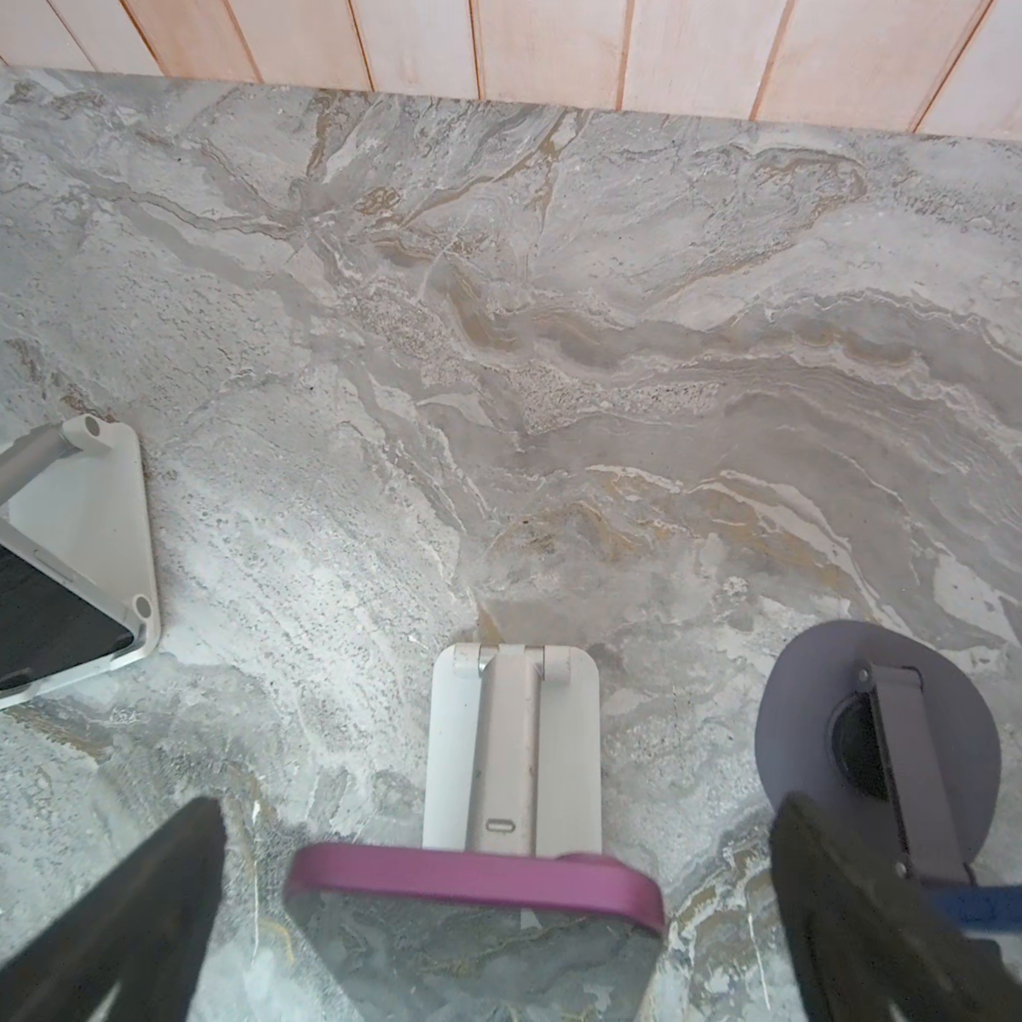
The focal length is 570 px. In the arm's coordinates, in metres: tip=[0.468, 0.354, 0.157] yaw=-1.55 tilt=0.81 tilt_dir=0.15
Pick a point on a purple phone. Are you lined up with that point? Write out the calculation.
Purple phone: pixel (470, 880)
Where the gripper would land, going straight down: (529, 771)
Error right in the picture ≈ -0.004 m
Error up in the picture ≈ -0.009 m
Picture right, in the arm's axes = (cos(yaw), sin(yaw)) = (cos(-1.55), sin(-1.55)) = (0.021, -1.000)
Picture up, in the arm's axes = (-sin(yaw), cos(yaw)) = (1.000, 0.021)
Move = error right × picture right + error up × picture up = -0.004 × (0.021, -1.000) + (-0.009) × (1.000, 0.021) = (-0.009, 0.004) m
Goal = tip + move = (0.468, 0.354) + (-0.009, 0.004) = (0.459, 0.358) m
Length of the move = √((-0.009)² + 0.004²) = 0.010 m
Lined up (within 0.02 m)? 0.010 < 0.02, so yes
